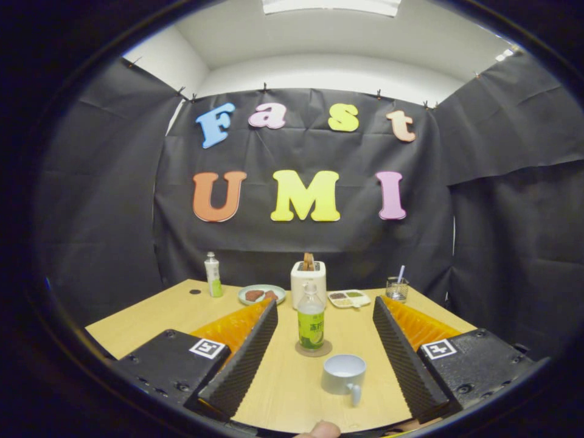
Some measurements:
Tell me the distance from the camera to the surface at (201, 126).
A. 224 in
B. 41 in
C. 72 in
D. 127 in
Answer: B
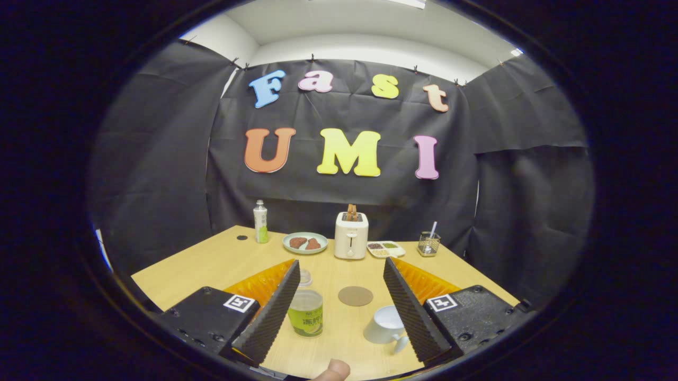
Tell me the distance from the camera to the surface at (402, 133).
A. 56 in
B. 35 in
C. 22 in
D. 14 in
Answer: B
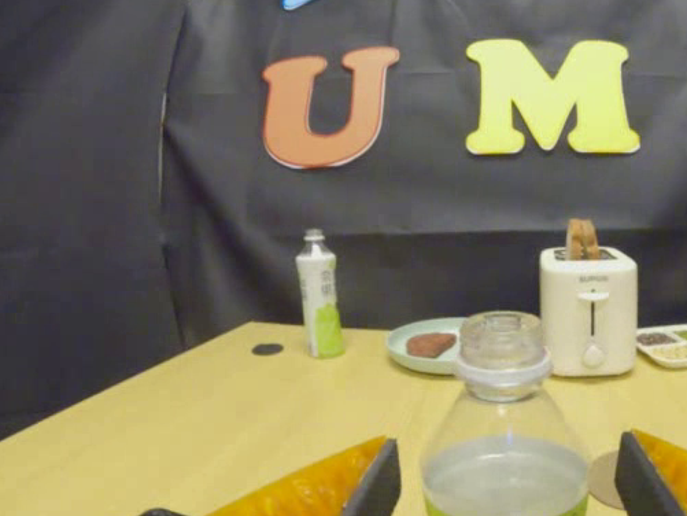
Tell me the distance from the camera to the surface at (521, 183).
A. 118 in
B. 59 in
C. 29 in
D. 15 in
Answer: C
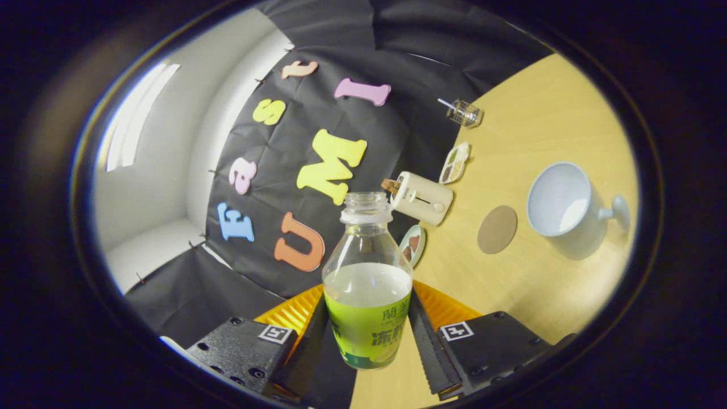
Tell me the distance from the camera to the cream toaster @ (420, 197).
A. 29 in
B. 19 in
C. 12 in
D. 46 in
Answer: B
